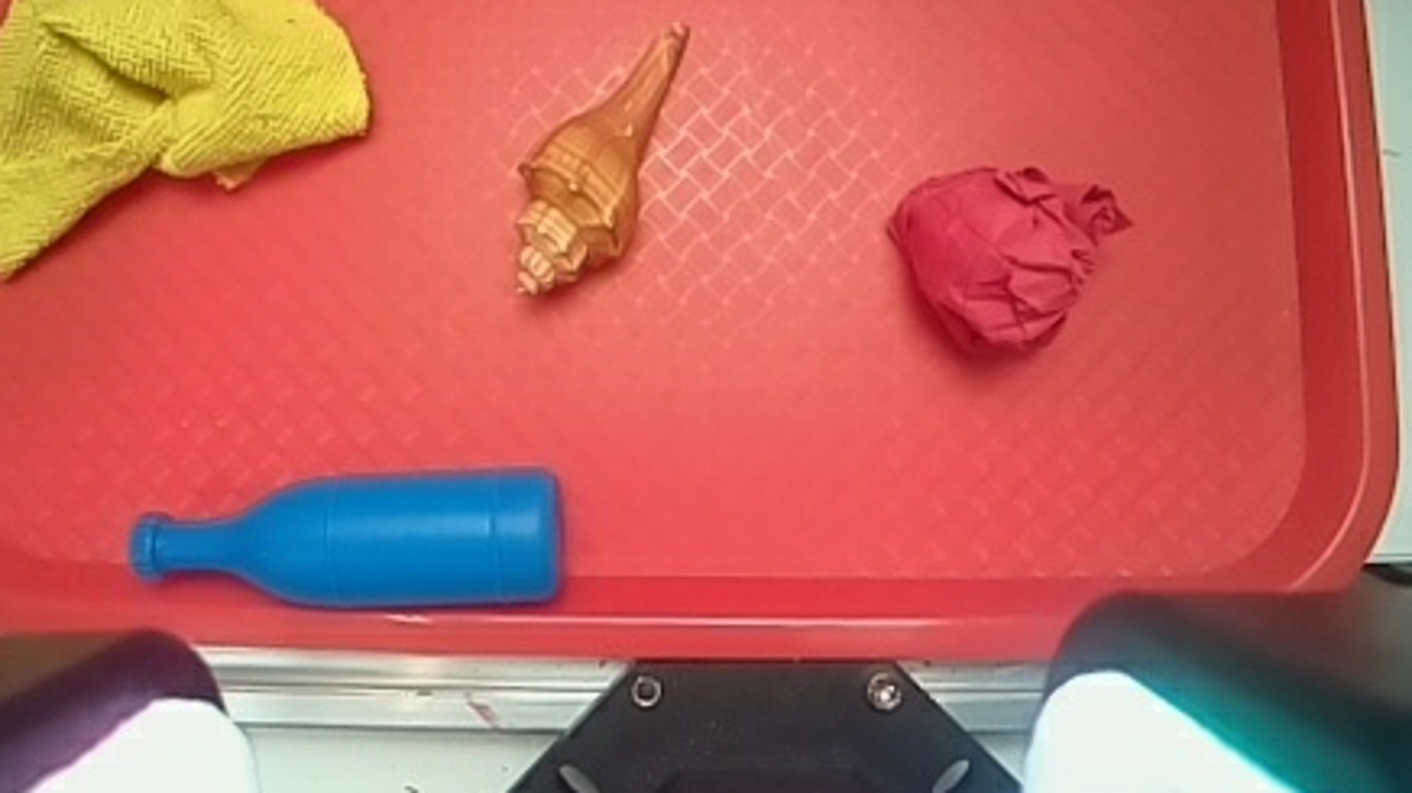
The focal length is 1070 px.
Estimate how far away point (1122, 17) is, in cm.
31.3
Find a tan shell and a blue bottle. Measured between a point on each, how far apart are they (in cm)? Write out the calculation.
Tan shell: at (594, 163), depth ≈ 29.4 cm
Blue bottle: at (367, 535), depth ≈ 27.4 cm
Gap across the image ≈ 11.4 cm
Depth gap = 29.4 − 27.4 = 2.0 cm
Total distance = √(gap across the image² + depth gap²) = √(11.4² + 2.0²) = 11.6 cm
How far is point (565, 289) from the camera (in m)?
0.308
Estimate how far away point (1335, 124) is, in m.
0.296
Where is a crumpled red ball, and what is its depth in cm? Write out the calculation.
Position in the image: (1008, 254)
Edge pixels: (911, 189), (1076, 297)
Size in the image = √((1076 − 911)² + (297 − 189)²) = 197 px
Actual size ≈ 5.2 cm
Depth = focal length × actual size / size in the image = 1070 × 5.2 / 197 = 28.2 cm
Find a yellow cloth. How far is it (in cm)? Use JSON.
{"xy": [144, 66], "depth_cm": 30.0}
